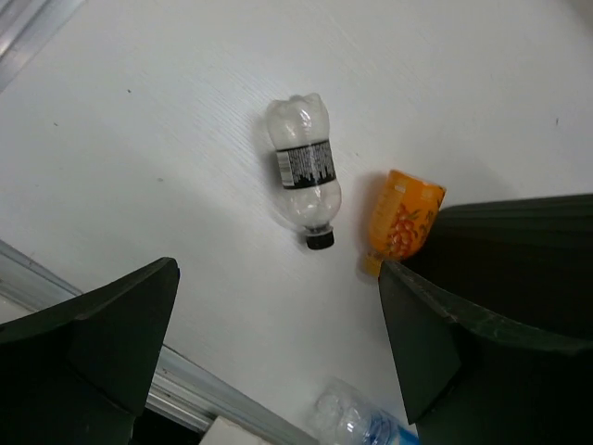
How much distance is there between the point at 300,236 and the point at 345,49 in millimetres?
216

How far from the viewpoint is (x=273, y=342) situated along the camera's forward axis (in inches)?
16.11

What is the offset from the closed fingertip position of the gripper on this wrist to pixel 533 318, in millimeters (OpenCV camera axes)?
(174, 47, 100)

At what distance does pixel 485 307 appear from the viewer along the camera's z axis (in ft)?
0.964

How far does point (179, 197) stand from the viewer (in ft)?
1.220

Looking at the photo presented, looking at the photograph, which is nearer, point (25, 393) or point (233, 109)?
point (25, 393)

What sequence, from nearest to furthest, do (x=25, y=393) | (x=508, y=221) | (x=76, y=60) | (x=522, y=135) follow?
(x=25, y=393), (x=508, y=221), (x=76, y=60), (x=522, y=135)

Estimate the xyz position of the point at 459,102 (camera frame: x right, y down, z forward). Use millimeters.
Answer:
(211, -154, 450)

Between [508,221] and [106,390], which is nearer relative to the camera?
[106,390]

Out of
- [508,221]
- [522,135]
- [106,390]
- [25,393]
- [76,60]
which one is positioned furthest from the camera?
[522,135]

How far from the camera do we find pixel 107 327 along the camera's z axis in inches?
3.76

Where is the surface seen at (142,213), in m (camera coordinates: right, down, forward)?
(-0.148, -0.012, 0.364)

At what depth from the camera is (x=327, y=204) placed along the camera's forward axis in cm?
36.1

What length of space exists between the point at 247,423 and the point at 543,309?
0.324 m

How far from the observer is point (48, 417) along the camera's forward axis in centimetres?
7.4

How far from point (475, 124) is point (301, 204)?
0.268 meters

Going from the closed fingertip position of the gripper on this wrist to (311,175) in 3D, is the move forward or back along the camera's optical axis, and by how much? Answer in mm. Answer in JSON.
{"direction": "forward", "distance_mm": 196}

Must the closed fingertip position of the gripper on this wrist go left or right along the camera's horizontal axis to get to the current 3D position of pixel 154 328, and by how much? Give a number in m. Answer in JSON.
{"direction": "left", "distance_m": 0.042}

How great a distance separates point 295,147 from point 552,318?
9.37 inches

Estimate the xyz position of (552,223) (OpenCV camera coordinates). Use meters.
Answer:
(0.198, -0.002, 0.271)

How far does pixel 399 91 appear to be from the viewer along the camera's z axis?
16.84 inches

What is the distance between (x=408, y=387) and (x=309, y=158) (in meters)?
0.256

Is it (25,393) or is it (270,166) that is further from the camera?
(270,166)

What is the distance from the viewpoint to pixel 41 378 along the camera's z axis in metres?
0.071

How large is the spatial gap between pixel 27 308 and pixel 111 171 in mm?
148

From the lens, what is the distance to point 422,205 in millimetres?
365

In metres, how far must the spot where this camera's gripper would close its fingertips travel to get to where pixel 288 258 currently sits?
0.258
